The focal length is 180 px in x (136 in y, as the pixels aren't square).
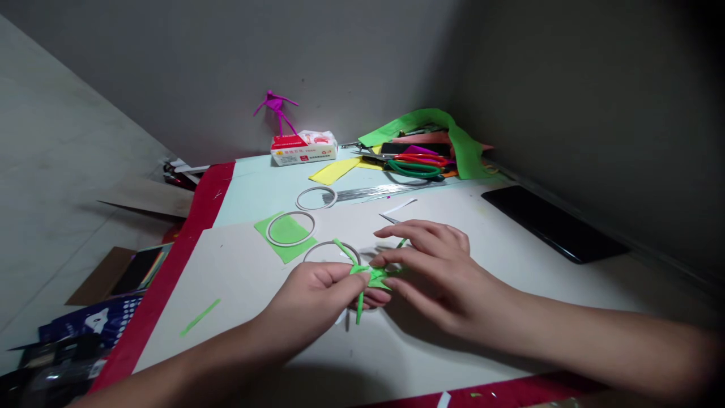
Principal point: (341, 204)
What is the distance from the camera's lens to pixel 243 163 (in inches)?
19.61

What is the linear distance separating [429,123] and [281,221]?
0.528 m

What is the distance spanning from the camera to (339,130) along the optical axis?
491 mm

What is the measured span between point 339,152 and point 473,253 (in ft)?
1.426

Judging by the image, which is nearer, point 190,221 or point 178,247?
point 178,247

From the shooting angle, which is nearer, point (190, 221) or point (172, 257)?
point (172, 257)

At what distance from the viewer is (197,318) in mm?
216

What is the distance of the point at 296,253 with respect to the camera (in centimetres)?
26.3

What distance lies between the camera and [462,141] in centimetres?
38.4

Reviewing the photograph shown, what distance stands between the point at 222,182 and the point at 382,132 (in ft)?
1.544

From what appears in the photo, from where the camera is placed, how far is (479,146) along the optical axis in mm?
382

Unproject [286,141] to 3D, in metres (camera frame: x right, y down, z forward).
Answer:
(-0.135, -0.207, 0.436)

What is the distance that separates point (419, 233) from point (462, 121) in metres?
0.479

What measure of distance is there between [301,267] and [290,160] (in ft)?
1.301

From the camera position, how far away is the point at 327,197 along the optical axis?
368 millimetres

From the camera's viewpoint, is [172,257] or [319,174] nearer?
[172,257]

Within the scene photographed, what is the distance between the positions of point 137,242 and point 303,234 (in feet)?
5.200

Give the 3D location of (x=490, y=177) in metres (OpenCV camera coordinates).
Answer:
(0.299, -0.072, 0.353)

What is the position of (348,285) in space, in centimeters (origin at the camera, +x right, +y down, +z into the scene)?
(0.6, 9.1, 14.9)

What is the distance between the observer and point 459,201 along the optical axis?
30.5 cm

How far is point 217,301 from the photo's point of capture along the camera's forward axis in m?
0.227

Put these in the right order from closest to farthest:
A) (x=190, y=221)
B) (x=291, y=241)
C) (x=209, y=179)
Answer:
(x=291, y=241)
(x=190, y=221)
(x=209, y=179)

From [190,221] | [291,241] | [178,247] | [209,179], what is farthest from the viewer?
[209,179]
